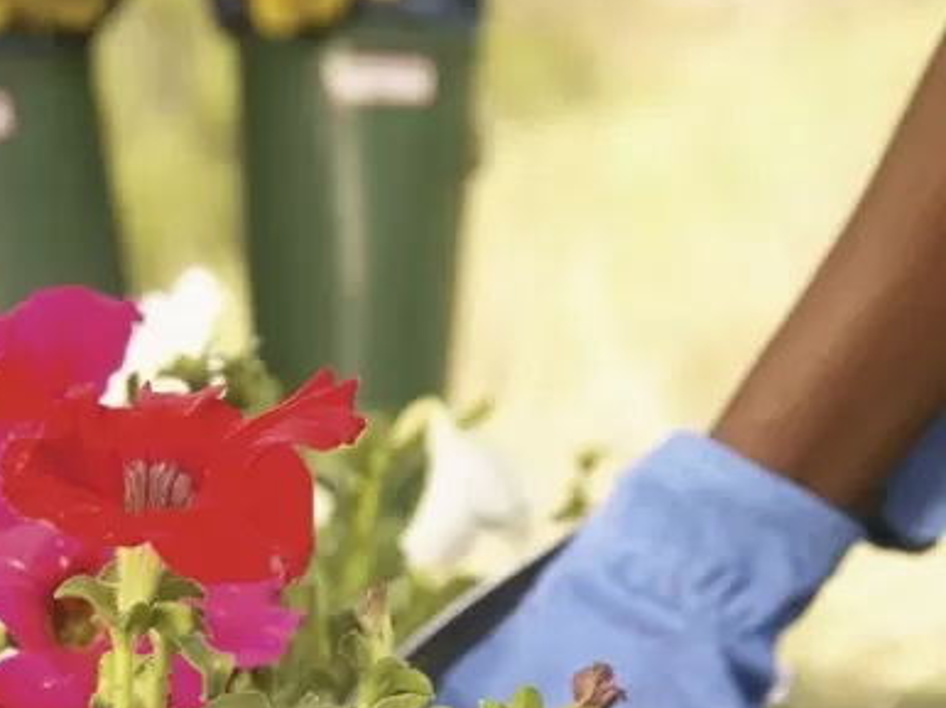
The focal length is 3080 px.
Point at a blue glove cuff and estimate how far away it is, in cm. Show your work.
Position in the image: (719, 535)
Edge pixels: (599, 510), (839, 562)
Size in the image = √((839 - 599)² + (562 - 510)²) = 246 px
Real size ≈ 9.8 cm
Distance from the camera = focal length · real size / size in the image = 3080 · 9.8 / 246 = 122.7 cm
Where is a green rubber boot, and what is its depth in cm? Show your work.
Position in the image: (359, 204)
Edge pixels: (359, 28), (363, 405)
Size in the image = √((363 - 359)² + (405 - 28)²) = 377 px
Real size ≈ 20.9 cm
Distance from the camera = focal length · real size / size in the image = 3080 · 20.9 / 377 = 170.7 cm
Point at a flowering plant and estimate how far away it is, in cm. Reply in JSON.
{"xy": [180, 694], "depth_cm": 101.7}
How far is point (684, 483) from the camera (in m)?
1.236
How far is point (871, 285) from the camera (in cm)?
120.0
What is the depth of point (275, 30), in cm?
170.4
